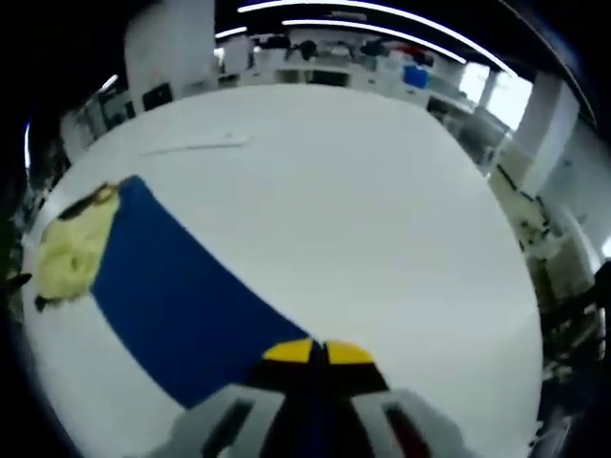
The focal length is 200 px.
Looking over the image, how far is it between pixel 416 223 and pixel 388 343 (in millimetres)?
129

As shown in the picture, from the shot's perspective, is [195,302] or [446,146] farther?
[446,146]

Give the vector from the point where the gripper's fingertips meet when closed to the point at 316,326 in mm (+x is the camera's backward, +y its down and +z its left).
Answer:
(-5, 0, 9)

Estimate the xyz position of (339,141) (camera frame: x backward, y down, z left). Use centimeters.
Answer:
(-28.9, -17.0, -4.1)

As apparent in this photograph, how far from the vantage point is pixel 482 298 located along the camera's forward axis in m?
0.14

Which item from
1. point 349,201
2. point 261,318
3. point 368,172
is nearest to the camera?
point 261,318

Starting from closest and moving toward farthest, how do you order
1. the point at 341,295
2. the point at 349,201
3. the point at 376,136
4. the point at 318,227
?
the point at 341,295 → the point at 318,227 → the point at 349,201 → the point at 376,136

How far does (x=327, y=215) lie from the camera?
0.630 feet

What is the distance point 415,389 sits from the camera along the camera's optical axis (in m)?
0.10

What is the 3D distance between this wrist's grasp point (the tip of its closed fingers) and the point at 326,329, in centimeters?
0.5

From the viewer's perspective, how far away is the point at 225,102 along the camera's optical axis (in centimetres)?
47.6

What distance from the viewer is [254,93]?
54.0cm

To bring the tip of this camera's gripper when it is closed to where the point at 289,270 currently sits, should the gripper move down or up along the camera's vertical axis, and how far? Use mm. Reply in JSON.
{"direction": "up", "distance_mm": 37}

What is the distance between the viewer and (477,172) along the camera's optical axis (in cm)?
29.8

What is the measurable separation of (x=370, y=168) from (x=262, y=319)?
0.23 meters

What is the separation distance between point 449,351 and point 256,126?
43.8cm

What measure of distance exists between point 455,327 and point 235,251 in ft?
0.67

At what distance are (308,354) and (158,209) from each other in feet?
0.78

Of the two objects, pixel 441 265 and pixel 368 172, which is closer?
pixel 441 265

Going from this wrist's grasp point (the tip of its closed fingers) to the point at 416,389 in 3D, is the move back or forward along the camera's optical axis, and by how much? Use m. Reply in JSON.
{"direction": "back", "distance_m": 0.025}

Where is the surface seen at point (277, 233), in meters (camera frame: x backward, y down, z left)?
(-0.177, -0.012, 0.033)

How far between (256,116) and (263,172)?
242mm

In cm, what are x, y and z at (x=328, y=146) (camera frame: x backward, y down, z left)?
(-27.6, -15.3, -2.3)

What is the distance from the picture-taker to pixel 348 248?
0.561ft

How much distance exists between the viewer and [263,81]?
151.0 centimetres

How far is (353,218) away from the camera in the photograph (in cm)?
19.1

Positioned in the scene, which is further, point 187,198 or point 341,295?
point 187,198
